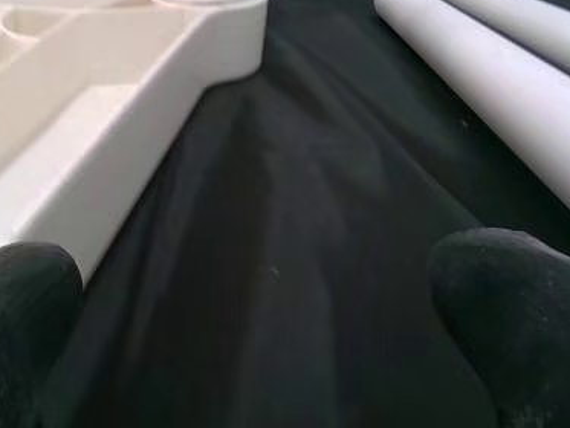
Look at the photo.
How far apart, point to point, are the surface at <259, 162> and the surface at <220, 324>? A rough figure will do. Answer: about 88 millimeters
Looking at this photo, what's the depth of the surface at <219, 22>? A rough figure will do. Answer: about 261 millimeters
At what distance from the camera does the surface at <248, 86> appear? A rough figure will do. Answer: about 292 millimeters
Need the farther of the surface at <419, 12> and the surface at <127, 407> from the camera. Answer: the surface at <419, 12>
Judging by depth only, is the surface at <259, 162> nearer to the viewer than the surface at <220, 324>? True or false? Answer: false
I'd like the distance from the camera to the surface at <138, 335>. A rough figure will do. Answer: about 149 millimeters
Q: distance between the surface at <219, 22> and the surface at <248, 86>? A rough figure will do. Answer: about 39 millimeters
